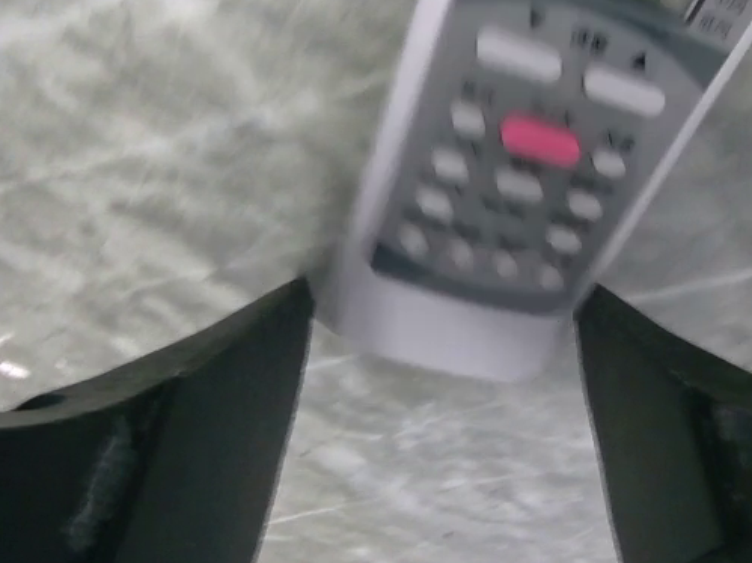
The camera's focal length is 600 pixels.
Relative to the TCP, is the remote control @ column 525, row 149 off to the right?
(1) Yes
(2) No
(1) Yes
